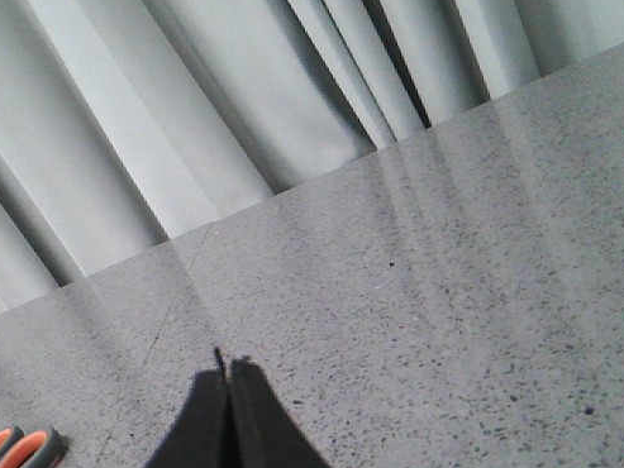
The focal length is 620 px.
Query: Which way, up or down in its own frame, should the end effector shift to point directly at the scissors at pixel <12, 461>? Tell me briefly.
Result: It's down in the gripper's frame.
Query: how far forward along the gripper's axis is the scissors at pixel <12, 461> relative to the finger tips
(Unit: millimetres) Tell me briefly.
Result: Something like 211 mm.
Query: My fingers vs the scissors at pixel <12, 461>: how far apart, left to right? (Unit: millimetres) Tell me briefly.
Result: It's 130 mm to the left.
